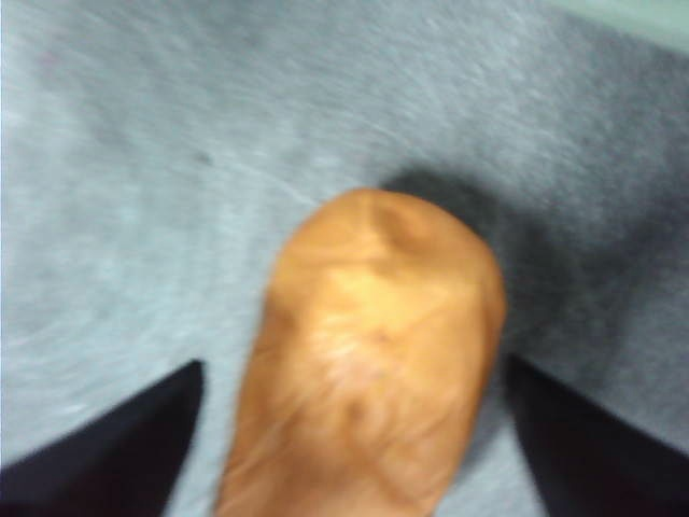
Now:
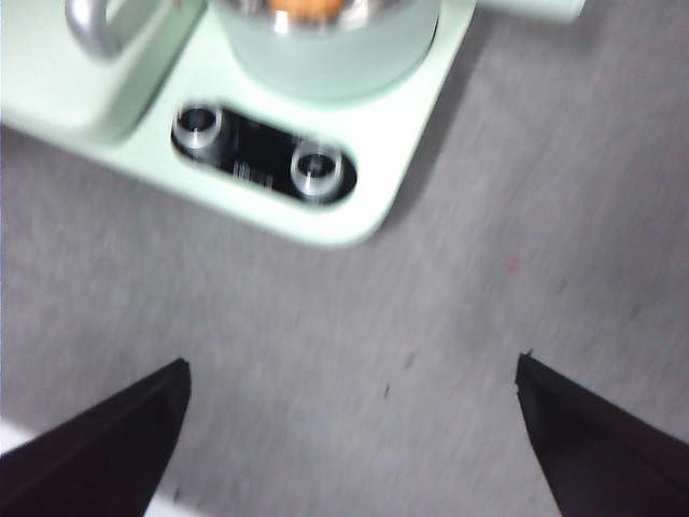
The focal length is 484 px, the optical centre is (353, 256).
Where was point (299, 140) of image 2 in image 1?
out of view
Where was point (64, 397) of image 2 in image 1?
out of view
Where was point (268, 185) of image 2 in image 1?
out of view
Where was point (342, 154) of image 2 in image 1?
out of view
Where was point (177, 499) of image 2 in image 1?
out of view
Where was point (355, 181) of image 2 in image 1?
out of view
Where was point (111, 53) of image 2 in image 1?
out of view
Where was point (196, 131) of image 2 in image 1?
out of view
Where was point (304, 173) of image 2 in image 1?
out of view
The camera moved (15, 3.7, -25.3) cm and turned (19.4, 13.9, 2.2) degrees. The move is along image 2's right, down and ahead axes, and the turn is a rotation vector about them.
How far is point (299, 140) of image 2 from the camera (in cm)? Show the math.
Same point in image 1: out of view, so can't triangulate
Depth by eye ≈ 33.0 cm
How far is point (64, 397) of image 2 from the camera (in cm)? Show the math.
Same point in image 1: out of view, so can't triangulate
Depth by eye ≈ 35.5 cm
